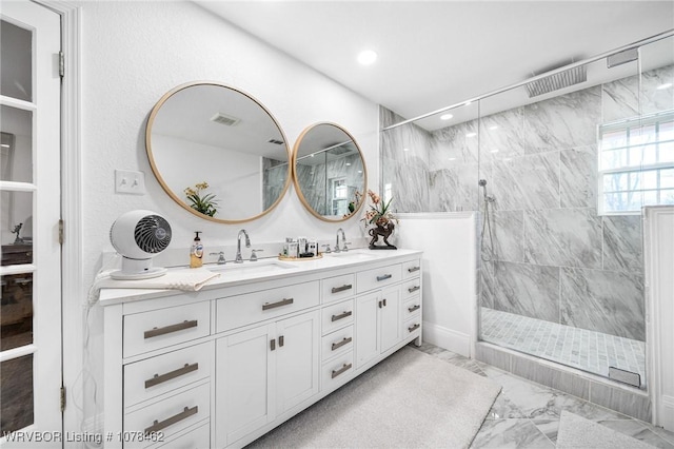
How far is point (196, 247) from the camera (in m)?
1.49
